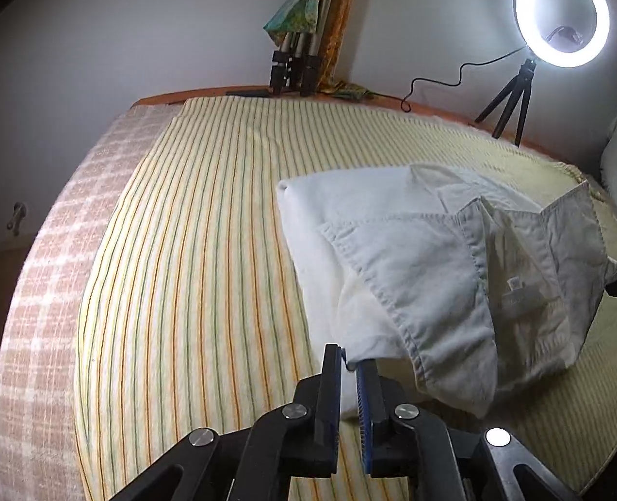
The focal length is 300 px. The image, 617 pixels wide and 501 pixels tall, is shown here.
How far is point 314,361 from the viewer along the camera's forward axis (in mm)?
164

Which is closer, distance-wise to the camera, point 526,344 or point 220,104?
point 526,344

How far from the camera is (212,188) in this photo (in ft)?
0.85

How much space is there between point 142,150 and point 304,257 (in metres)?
0.26

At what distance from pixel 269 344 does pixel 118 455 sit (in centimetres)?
11.7

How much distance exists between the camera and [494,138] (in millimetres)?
487

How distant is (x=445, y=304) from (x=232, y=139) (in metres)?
0.29

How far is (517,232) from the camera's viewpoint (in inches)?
5.86

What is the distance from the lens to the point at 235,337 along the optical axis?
0.555ft

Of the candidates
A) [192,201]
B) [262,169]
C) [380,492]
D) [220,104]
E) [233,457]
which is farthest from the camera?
[220,104]

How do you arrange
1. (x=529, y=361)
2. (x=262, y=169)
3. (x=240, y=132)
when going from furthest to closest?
(x=240, y=132), (x=262, y=169), (x=529, y=361)

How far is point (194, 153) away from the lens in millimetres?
297

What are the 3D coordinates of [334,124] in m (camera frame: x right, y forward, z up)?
(0.032, 0.376, 0.170)

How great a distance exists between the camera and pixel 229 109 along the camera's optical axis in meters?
0.37

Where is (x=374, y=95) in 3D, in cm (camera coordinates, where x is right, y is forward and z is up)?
(11.7, 50.3, 29.7)

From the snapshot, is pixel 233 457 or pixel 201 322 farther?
pixel 201 322

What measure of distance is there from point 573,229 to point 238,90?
20.13 inches

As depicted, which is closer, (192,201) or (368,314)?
(368,314)

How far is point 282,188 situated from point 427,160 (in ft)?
0.67

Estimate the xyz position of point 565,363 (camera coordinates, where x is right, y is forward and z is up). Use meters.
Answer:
(0.171, 0.134, -0.073)

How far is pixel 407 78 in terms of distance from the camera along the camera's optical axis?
1.631 feet

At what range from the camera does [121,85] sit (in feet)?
1.38

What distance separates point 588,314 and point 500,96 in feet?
1.85
